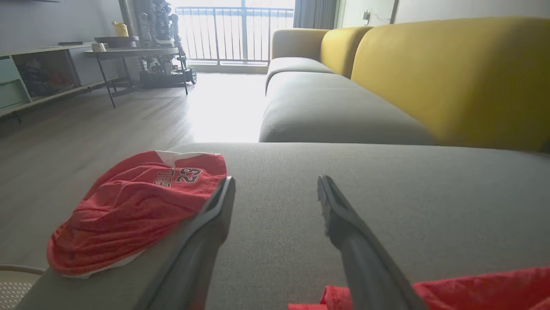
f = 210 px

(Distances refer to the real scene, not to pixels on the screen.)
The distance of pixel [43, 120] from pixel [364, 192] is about 229.1 cm.
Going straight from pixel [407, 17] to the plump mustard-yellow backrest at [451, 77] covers 103.6 cm.
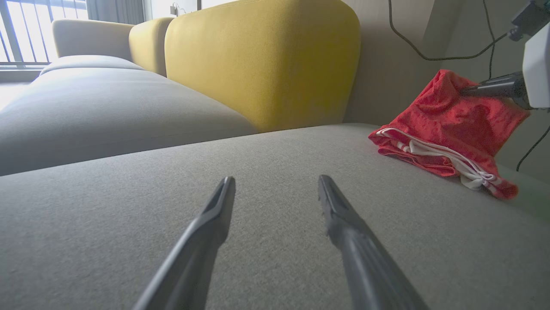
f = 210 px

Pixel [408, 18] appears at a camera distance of 53.7 cm.
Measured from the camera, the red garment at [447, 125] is 28.1 cm away.
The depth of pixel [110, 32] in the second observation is 184.0 cm.
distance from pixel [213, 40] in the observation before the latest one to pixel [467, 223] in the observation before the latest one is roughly 375.0 cm
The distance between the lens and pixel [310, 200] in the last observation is 20.3 cm.
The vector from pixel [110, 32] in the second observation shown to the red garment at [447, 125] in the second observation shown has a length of 253.3 cm.
